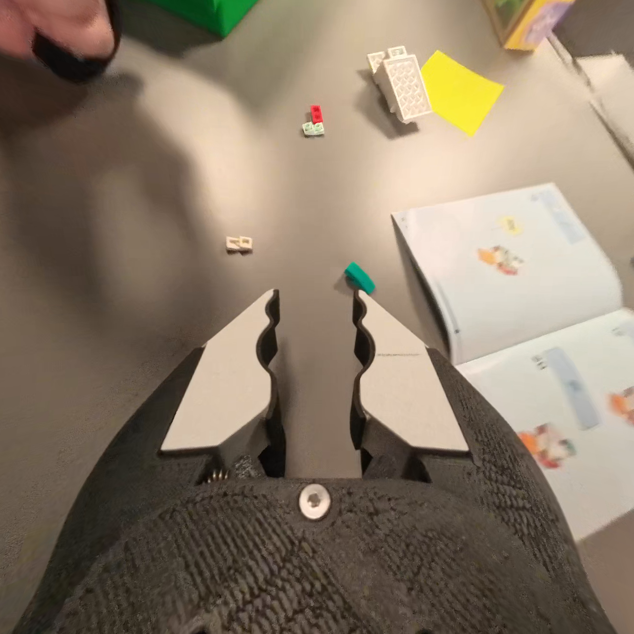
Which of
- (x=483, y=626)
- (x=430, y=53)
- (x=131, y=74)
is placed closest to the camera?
(x=483, y=626)

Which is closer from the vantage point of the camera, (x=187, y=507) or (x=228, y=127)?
(x=187, y=507)

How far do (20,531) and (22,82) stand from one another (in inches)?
11.08

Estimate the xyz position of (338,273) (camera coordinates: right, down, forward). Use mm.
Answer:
(15, -31, 190)

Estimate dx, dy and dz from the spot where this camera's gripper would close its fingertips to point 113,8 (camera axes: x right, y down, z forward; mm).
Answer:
(-132, -187, 19)

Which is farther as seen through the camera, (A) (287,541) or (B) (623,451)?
(B) (623,451)

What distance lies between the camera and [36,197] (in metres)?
0.168

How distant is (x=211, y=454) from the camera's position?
63 millimetres

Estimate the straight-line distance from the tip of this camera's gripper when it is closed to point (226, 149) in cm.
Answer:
14.0

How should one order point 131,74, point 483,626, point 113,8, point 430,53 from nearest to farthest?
point 483,626
point 113,8
point 131,74
point 430,53

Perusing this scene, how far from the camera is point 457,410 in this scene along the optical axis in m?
0.072

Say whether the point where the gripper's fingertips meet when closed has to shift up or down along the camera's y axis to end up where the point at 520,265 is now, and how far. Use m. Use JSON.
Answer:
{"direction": "up", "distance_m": 0.027}

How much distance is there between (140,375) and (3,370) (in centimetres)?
6.7

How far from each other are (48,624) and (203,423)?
0.036 m

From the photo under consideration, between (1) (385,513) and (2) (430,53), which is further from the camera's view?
(2) (430,53)

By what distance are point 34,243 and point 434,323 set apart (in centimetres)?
26.2

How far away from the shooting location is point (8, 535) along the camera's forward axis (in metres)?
0.125

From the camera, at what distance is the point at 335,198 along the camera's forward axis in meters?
0.206

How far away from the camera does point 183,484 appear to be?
0.185 feet

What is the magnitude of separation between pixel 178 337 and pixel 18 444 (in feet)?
0.293

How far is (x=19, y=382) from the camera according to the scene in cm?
14.2

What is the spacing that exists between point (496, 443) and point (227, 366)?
0.252 ft

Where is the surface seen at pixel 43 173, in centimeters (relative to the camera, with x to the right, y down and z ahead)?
(-17.8, -9.3, 17.3)

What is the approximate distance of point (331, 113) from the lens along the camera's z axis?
0.227 m

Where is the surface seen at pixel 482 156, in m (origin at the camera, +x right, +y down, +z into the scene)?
(0.152, -0.147, 0.243)

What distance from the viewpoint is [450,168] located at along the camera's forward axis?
0.233m

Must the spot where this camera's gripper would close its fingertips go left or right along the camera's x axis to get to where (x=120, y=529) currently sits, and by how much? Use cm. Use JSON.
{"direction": "left", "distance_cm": 3.7}
